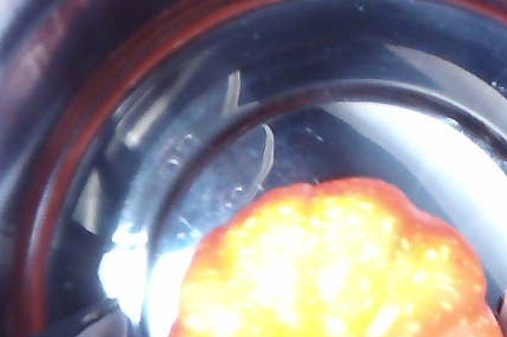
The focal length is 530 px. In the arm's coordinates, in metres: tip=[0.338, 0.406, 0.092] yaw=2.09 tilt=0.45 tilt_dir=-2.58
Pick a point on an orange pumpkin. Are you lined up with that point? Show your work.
Orange pumpkin: at (327, 282)
Where the gripper would land: (311, 310)
Offset right in the image ≈ 0.003 m
Offset up in the image ≈ 0.010 m
Image right, in the arm's axes = (cos(yaw), sin(yaw)) = (cos(2.09), sin(2.09)) = (-0.496, 0.868)
Image up, in the arm's axes = (-sin(yaw), cos(yaw)) = (-0.868, -0.496)
Move = offset right · image right + offset up · image up = 0.003 · (-0.496, 0.868) + 0.010 · (-0.868, -0.496) = (-0.010, -0.002) m
Target = tip + move = (0.338, 0.406) + (-0.010, -0.002) = (0.328, 0.404) m
Length of the move = √((-0.010)² + (-0.002)²) = 0.010 m
Lined up (within 0.02 m)? 0.010 < 0.02, so yes
